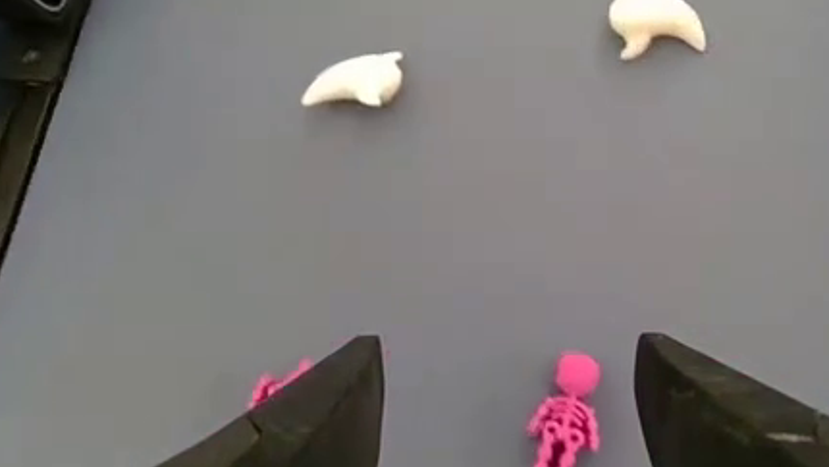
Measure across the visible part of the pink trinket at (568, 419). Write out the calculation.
Physical span ≈ 1.7 cm
Edges: (533, 418), (596, 420)
Span in pixels = √((596 − 533)² + (420 − 418)²) = 63 px
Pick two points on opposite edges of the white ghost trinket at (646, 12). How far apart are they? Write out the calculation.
Physical span ≈ 2.6 cm
Edges: (608, 17), (690, 8)
Span in pixels = √((690 − 608)² + (17 − 8)²) = 82 px
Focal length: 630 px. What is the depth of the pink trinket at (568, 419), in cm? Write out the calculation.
Distance from the camera = focal length × physical span / span in pixels = 630 × 1.7 / 63 = 17.0 cm
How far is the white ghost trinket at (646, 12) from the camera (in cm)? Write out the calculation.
Distance from the camera = focal length × physical span / span in pixels = 630 × 2.6 / 82 = 20.0 cm
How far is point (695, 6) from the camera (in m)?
0.208
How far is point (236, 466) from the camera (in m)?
0.064
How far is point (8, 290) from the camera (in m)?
0.204
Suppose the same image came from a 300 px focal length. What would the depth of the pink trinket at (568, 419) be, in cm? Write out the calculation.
Distance from the camera = focal length × physical span / span in pixels = 300 × 1.7 / 63 = 8.1 cm
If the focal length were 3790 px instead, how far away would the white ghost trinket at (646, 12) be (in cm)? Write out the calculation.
Distance from the camera = focal length × physical span / span in pixels = 3790 × 2.6 / 82 = 120.2 cm
